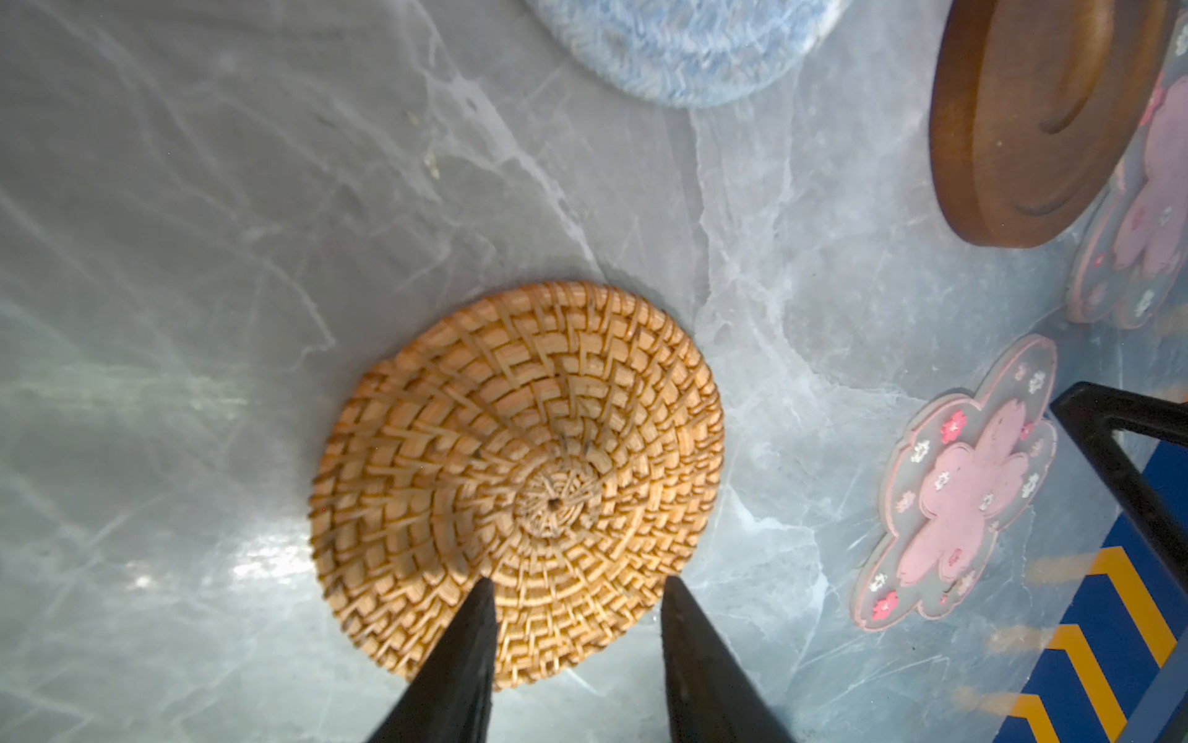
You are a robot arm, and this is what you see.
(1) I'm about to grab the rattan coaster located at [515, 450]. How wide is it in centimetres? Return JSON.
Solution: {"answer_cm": 11}
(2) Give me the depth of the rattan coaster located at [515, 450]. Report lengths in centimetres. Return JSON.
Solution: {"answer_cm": 10}
